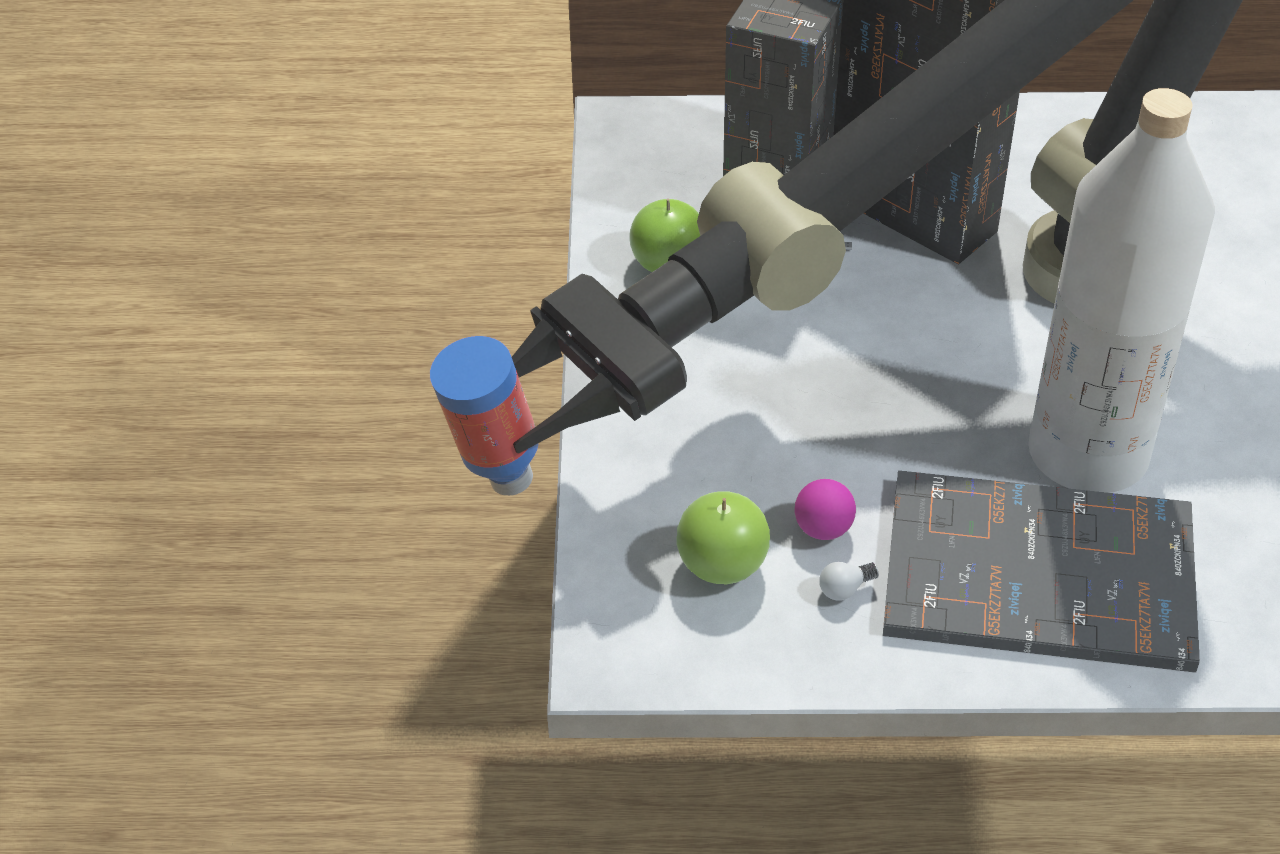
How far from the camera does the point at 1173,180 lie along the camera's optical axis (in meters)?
1.197

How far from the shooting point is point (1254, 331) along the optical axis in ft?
4.891

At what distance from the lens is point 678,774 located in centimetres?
197.4

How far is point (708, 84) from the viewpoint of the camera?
1874mm

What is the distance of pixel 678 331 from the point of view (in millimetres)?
1310

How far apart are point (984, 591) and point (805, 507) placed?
0.134m

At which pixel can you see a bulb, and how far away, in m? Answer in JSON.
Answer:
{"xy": [845, 579], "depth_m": 1.295}

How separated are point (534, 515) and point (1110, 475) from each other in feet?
3.192

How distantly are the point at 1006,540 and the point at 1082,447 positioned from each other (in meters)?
0.087

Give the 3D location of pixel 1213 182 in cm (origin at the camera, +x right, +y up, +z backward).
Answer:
(48.2, 20.6, -161.7)

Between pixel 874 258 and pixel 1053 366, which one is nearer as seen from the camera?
pixel 1053 366

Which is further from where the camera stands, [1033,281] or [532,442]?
[1033,281]

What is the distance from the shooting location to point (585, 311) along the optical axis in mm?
1313

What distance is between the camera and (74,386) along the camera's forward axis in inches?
93.60

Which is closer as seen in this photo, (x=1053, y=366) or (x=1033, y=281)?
(x=1053, y=366)

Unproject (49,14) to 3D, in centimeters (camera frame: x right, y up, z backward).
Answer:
(-90.2, 63.0, -293.7)

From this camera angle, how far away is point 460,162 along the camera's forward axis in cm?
267.3

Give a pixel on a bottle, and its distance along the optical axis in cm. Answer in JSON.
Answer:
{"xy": [485, 410], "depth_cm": 123.6}

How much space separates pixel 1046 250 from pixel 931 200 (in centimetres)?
9.9
